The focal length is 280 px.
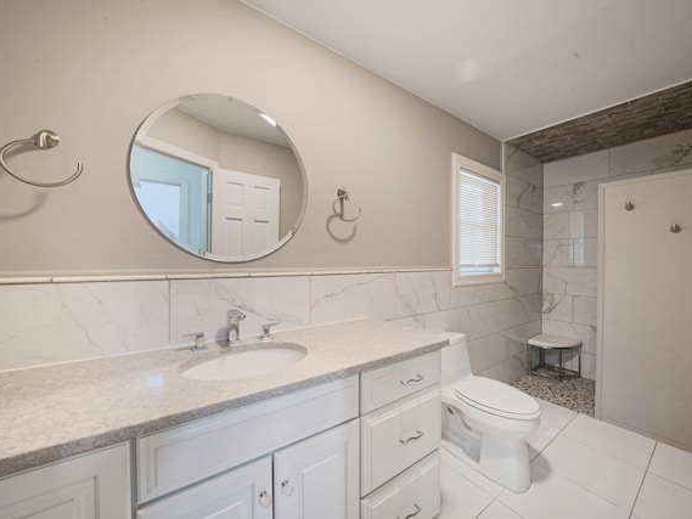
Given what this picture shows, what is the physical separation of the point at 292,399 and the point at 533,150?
3.25m

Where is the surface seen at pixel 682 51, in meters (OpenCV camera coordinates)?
(1.87, -1.15, 1.42)

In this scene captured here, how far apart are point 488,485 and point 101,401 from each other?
188 centimetres

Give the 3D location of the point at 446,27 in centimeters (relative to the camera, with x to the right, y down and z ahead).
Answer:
(52, -117, 138)

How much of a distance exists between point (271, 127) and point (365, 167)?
565 mm

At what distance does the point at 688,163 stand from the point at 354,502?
11.7ft

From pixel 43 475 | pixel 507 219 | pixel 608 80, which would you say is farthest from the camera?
pixel 507 219

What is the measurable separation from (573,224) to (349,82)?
2.81 meters

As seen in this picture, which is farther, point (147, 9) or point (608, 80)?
point (608, 80)

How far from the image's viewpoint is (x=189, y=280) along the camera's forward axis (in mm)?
1152

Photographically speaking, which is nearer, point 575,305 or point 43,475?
point 43,475

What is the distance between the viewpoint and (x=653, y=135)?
233 cm

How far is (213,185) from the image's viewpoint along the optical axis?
1.24m

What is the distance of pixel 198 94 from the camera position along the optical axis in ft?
3.90

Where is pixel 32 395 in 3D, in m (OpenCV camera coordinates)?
(-0.77, 0.34, 0.75)

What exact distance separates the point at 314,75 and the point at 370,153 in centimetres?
49

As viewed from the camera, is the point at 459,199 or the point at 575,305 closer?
the point at 459,199

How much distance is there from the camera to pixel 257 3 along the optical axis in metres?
1.29

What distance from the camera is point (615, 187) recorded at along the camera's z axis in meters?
1.93

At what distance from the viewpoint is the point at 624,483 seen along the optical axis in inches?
58.0

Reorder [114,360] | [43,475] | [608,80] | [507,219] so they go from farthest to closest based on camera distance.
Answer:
[507,219] > [608,80] > [114,360] > [43,475]

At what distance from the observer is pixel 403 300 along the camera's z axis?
1.82m

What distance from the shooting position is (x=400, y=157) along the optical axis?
5.98 feet
